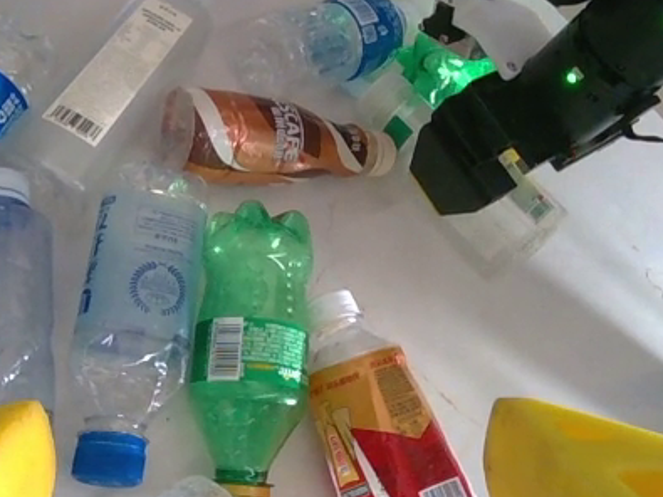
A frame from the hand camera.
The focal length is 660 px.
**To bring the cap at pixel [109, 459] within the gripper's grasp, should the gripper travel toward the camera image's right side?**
no

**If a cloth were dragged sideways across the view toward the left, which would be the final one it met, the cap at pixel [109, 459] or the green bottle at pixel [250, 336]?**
the cap

